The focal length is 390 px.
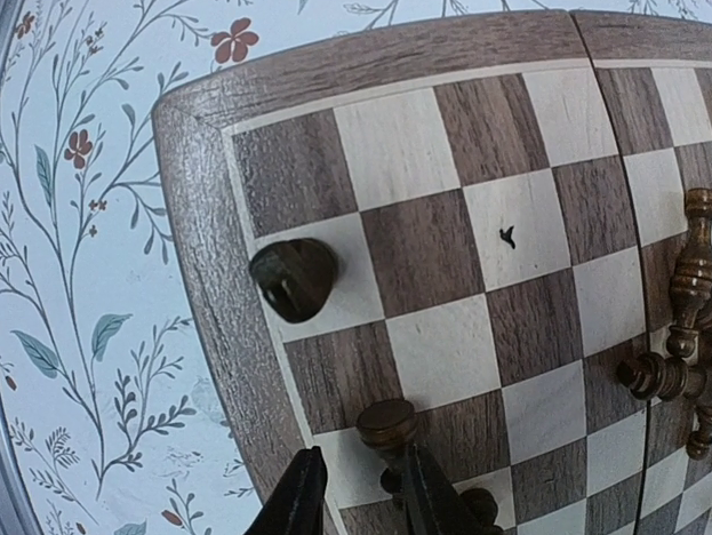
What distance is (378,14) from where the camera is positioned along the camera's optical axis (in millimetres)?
125

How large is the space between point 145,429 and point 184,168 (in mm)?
108

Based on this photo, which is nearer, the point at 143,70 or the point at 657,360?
the point at 657,360

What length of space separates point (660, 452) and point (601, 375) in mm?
57

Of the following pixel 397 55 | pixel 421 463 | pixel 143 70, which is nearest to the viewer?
pixel 421 463

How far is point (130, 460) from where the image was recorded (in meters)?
0.14

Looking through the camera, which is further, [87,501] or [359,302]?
[87,501]

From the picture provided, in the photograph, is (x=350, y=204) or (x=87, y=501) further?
(x=87, y=501)

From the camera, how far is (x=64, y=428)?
13.7cm

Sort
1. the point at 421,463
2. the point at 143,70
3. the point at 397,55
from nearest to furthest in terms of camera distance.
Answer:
the point at 421,463 < the point at 397,55 < the point at 143,70

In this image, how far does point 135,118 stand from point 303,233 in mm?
88

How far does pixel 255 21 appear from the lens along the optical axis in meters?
0.12

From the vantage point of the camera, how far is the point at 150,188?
5.08 inches

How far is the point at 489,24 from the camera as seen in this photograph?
0.330ft

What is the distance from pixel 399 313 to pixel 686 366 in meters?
0.10

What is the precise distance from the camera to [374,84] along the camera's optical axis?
10.3 cm

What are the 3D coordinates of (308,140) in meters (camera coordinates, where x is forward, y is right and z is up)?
(0.104, -0.013, 0.035)

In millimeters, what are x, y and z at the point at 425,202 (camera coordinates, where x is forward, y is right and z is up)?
(105, 19, 18)

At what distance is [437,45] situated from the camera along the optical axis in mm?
101

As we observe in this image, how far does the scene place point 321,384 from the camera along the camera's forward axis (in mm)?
110

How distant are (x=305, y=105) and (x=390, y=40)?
0.03 m

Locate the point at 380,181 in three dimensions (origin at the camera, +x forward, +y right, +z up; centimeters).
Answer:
(10.5, 0.7, 2.4)

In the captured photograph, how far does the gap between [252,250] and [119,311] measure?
7.2 centimetres
